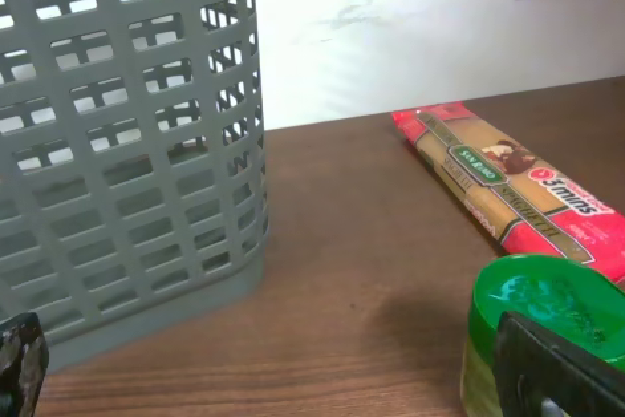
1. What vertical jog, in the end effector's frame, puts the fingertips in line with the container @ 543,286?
It's 2.3 in down in the gripper's frame.
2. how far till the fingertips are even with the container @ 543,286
3.6 in or so.
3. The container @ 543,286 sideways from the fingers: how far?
It's 5.0 in to the right.
